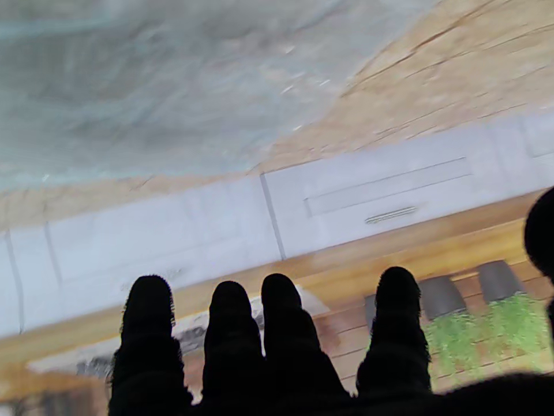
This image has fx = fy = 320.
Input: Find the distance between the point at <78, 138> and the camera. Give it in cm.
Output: ~24.0 centimeters.
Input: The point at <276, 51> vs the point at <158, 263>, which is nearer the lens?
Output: The point at <276, 51>.
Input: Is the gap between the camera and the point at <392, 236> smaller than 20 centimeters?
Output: No.
